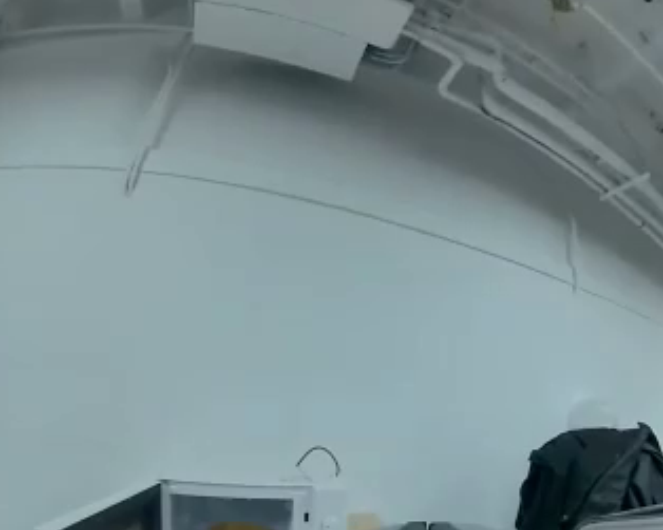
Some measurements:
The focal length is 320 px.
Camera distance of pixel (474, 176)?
6.3 feet.
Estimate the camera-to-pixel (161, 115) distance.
5.2 feet.
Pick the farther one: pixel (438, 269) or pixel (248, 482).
Pixel (438, 269).
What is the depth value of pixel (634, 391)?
5.3 feet.
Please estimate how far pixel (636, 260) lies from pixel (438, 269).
7.8 feet.
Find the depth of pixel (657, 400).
5.5 feet.
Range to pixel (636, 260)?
7.3 feet.
